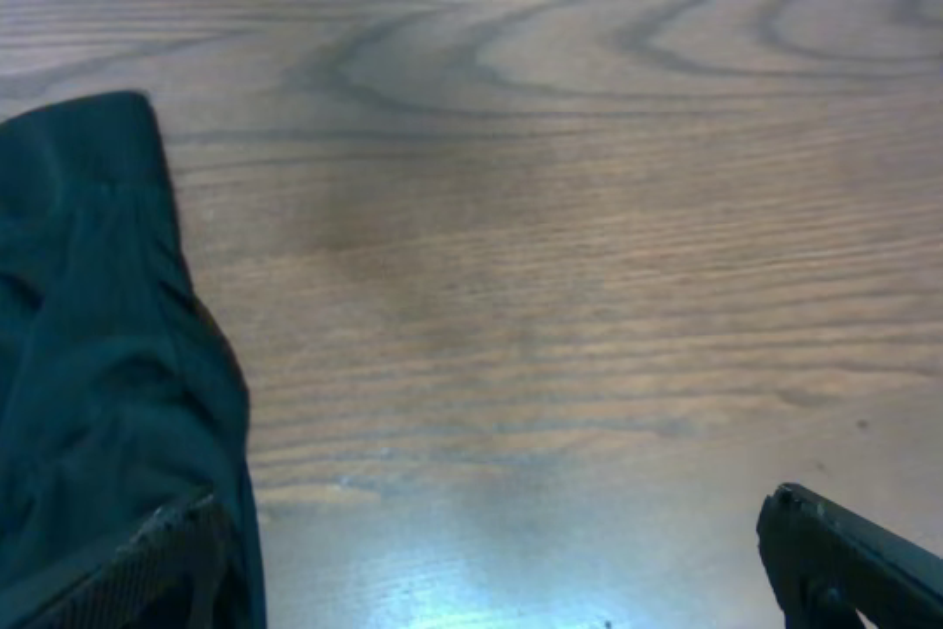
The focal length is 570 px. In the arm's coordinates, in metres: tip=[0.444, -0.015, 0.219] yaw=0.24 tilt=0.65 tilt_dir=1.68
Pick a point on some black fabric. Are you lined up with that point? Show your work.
Black fabric: pixel (91, 393)
Where the gripper would land if it went straight down: (455, 450)
Error right in the image ≈ -0.181 m
Error up in the image ≈ 0.028 m
Image right, in the arm's axes = (cos(yaw), sin(yaw)) = (cos(0.24), sin(0.24)) = (0.971, 0.238)
Image up, in the arm's axes = (-sin(yaw), cos(yaw)) = (-0.238, 0.971)
Move = error right · image right + error up · image up = -0.181 · (0.971, 0.238) + 0.028 · (-0.238, 0.971) = (-0.182, -0.016) m
Goal = tip + move = (0.444, -0.015) + (-0.182, -0.016) = (0.262, -0.031) m
Distance to move = √((-0.182)² + (-0.016)²) = 0.183 m
Lined up (within 0.02 m)? 0.183 ≥ 0.02, so no
